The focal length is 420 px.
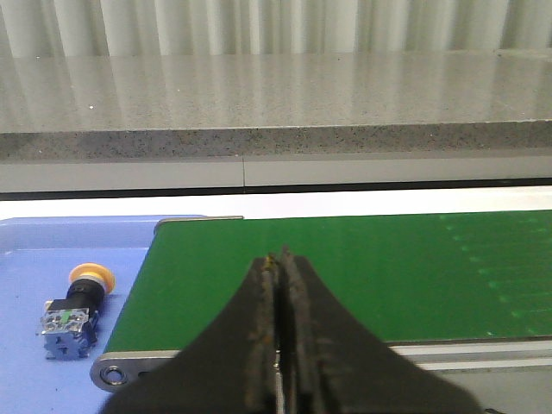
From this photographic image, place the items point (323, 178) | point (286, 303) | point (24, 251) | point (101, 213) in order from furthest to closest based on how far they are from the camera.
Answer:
point (323, 178), point (101, 213), point (24, 251), point (286, 303)

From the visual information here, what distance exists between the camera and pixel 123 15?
99.4cm

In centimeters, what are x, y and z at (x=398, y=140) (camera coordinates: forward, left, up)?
(55.1, -15.9, 6.2)

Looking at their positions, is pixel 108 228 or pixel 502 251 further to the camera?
pixel 108 228

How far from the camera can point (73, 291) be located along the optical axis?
35.4 centimetres

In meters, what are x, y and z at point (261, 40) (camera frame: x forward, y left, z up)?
(1.024, 0.036, 0.357)

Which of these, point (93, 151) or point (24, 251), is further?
point (93, 151)

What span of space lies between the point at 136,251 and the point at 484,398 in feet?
1.126

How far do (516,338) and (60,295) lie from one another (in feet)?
1.218

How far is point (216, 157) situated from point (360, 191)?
19.9cm

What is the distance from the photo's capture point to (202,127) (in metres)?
0.540

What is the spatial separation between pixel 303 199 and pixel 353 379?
49.7 cm

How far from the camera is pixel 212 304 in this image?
0.937 feet

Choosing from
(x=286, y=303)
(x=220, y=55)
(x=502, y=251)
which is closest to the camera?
(x=286, y=303)

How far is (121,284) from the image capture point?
40.8 cm

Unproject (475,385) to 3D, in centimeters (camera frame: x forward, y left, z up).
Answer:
(26.3, -12.3, -12.2)

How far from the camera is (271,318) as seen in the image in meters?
0.085

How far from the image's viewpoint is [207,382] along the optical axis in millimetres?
61

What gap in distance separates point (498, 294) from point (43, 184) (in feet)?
1.803

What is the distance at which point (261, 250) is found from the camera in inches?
13.38

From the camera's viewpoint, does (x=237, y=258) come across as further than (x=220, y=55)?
No

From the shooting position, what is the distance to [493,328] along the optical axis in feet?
0.851
